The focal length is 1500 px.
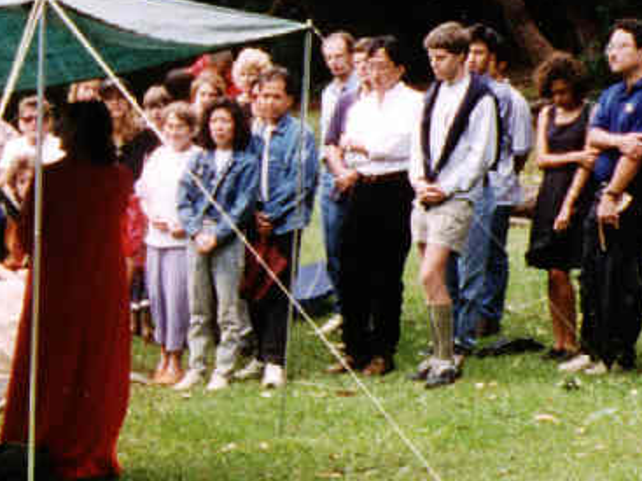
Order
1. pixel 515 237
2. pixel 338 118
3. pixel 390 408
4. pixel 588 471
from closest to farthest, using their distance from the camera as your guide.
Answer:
pixel 588 471 → pixel 390 408 → pixel 338 118 → pixel 515 237

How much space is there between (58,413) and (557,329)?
3.53 m

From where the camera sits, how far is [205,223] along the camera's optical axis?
876 cm

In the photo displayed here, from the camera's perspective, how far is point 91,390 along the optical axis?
6677 mm

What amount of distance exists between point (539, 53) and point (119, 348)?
52.4ft

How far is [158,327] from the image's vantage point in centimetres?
931

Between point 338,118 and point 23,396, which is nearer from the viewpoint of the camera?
point 23,396

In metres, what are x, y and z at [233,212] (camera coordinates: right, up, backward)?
(-0.52, 0.16, -8.76)

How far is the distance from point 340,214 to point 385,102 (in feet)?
2.62

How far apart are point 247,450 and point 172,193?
7.30ft

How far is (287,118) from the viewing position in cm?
902

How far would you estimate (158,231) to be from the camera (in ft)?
29.6

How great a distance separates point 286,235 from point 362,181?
2.29ft

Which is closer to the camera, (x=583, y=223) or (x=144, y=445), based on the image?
(x=144, y=445)

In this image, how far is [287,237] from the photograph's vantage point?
932cm

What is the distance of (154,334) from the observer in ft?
33.7

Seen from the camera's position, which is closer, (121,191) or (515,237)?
(121,191)

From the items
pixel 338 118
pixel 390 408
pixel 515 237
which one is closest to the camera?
pixel 390 408

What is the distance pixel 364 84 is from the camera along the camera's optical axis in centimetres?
913

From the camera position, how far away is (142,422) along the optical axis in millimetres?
7931

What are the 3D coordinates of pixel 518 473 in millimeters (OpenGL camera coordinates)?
(811, -968, -6399)

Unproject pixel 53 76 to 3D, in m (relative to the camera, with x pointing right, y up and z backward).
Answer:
(-1.38, 0.85, -7.65)

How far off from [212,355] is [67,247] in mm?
2781
